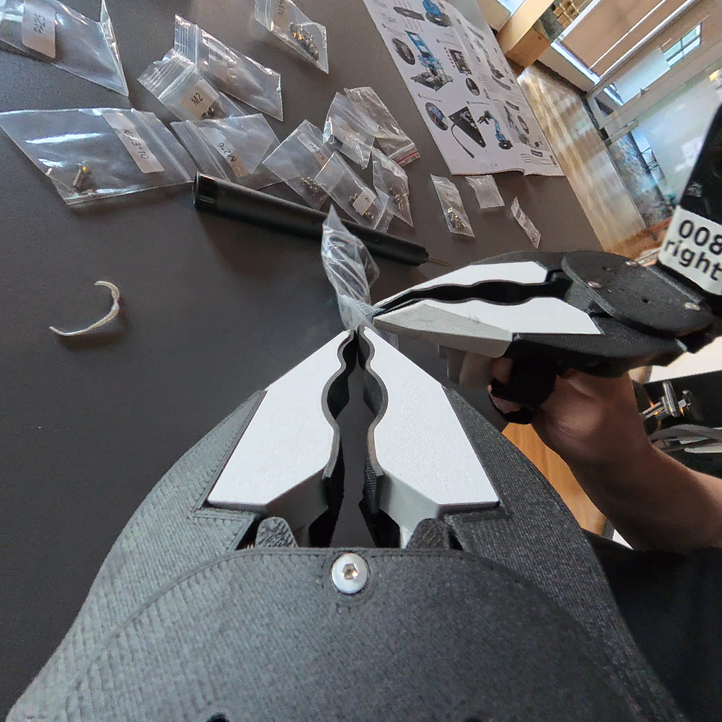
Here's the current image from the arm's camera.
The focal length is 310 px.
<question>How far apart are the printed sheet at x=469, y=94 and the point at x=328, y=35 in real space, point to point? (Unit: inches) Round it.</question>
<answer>About 8 in.</answer>
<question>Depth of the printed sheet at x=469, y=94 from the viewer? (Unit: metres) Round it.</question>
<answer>About 0.39 m.</answer>
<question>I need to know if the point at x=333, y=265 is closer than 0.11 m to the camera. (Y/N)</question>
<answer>N.</answer>
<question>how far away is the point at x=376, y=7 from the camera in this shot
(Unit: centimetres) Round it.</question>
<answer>About 33 cm.</answer>
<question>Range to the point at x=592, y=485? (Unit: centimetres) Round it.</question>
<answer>About 21 cm.</answer>
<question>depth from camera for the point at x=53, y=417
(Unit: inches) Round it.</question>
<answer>About 4 in.</answer>
